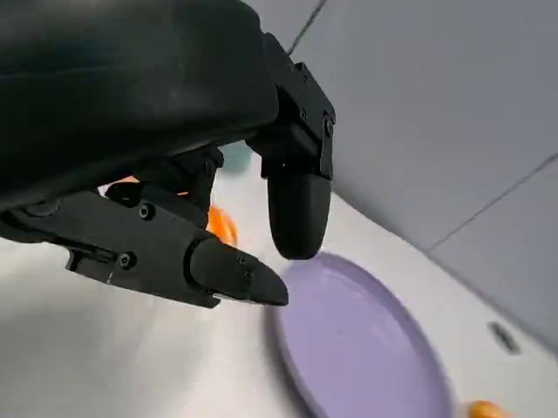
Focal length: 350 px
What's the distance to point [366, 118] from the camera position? 49.5 cm
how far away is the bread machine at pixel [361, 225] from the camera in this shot The camera can't see the bread machine from here.
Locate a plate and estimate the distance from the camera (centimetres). [365, 349], 30.2 cm
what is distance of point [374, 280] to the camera 36.3 cm
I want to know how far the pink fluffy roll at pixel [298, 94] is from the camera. I'd need a view that shows the pink fluffy roll, and this one doesn't.
